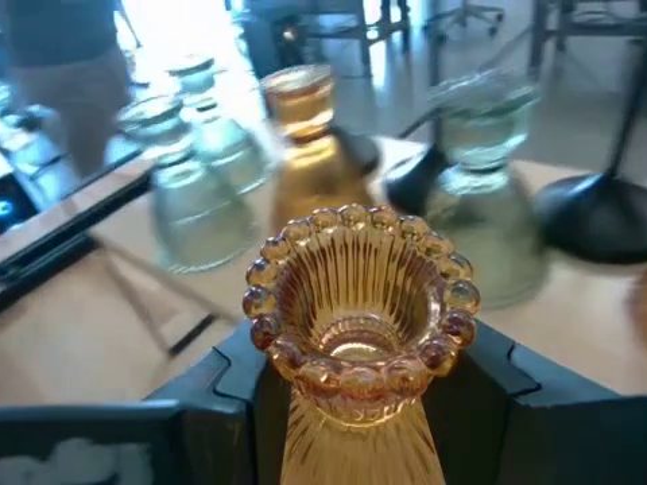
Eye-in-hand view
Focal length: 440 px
Prompt: Next, the distance between the spot at pixel 445,306 and the holder at 359,317. Give it in centimeters. Leave out the unit.
Response: 2.5

Prompt: is the camera less than 4 centimetres away from the spot at pixel 457,305
(yes/no)
Response: No.

Prompt: Range to the spot at pixel 417,367? Give it in centimeters. Leave out the unit.
Response: 7.1

